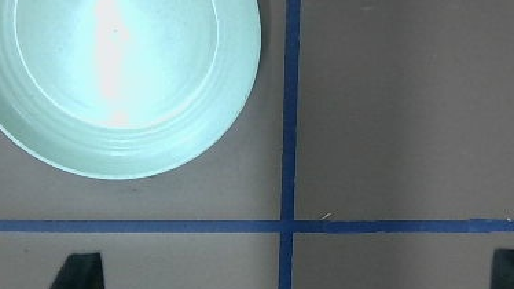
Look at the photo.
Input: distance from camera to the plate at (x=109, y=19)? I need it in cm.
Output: 43.4
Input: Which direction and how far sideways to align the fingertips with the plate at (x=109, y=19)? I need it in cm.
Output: left: 11.3
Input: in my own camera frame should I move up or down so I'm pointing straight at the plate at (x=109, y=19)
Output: up
